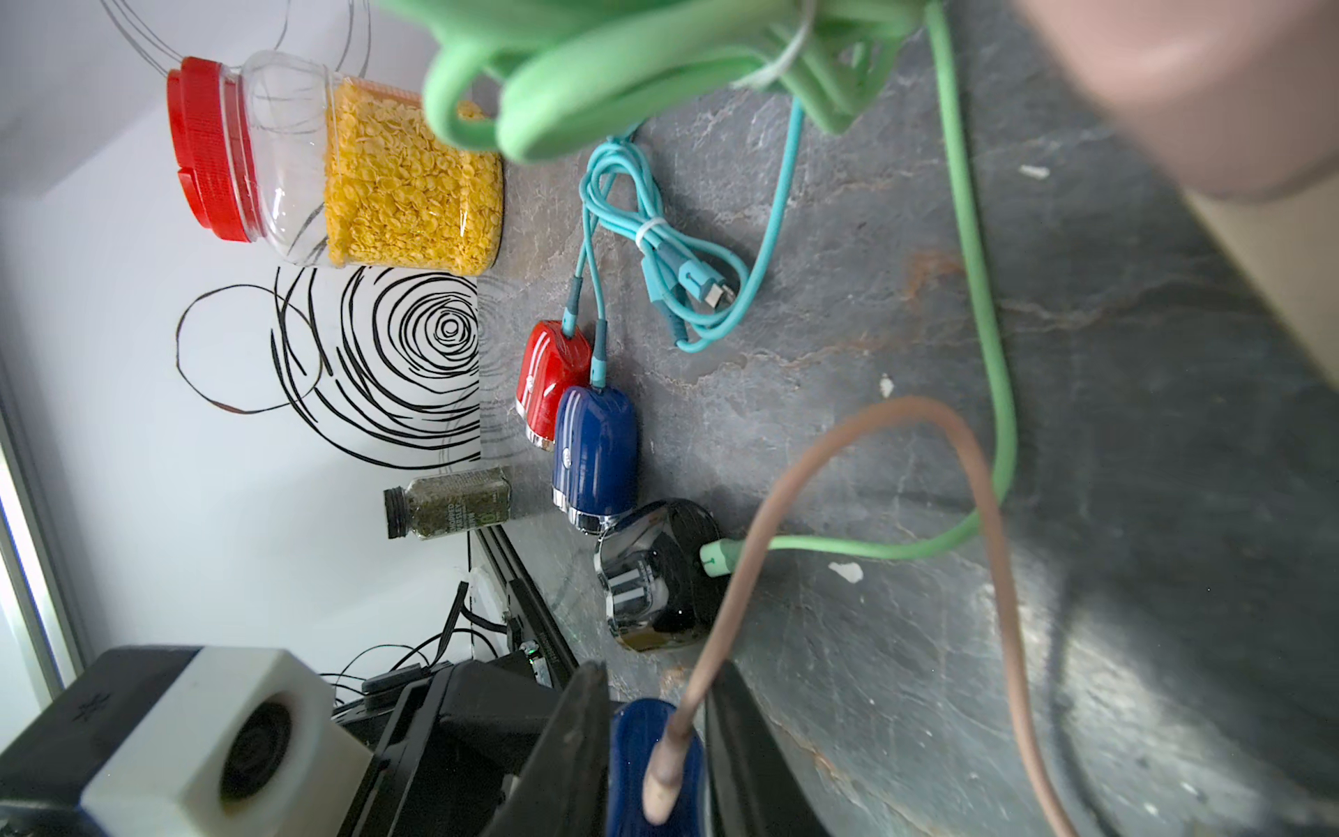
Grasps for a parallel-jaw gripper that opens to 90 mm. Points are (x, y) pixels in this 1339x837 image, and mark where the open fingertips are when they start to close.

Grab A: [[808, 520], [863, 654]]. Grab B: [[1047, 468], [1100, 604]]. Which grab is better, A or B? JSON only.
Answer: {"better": "A", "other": "misses"}

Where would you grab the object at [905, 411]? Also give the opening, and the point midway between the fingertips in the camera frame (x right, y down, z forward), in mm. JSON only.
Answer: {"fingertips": [[796, 621], [936, 389]], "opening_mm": 74, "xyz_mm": [50, 25, 117]}

